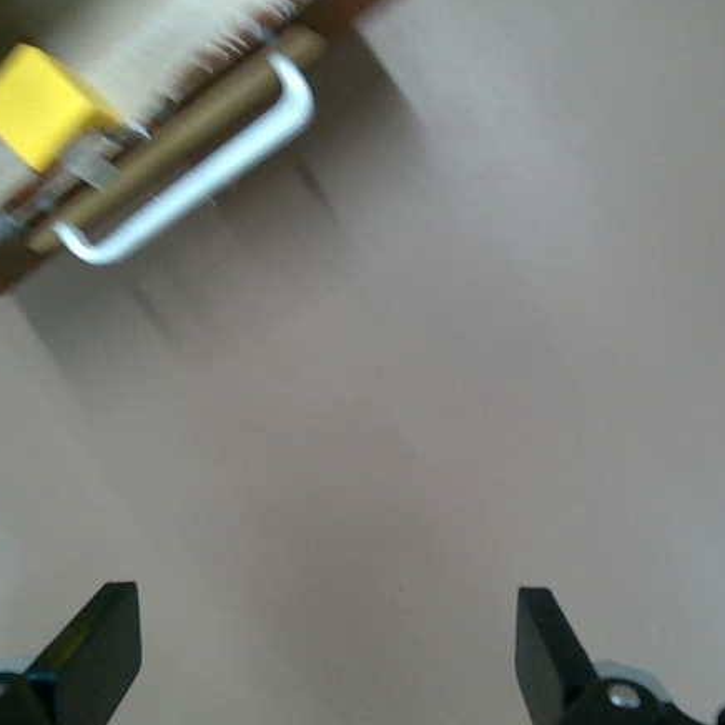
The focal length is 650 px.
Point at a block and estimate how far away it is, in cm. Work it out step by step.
Position in the image: (40, 105)
Edges: (6, 146), (76, 76)
Size in the image = √((76 - 6)² + (146 - 76)²) = 99 px
Physical size ≈ 5.4 cm
Depth = focal length × physical size / size in the image = 650 × 5.4 / 99 = 35.5 cm
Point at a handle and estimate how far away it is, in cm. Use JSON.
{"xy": [198, 175], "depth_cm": 35.5}
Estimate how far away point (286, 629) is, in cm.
54.6
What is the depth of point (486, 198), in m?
0.500
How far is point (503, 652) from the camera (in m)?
0.528
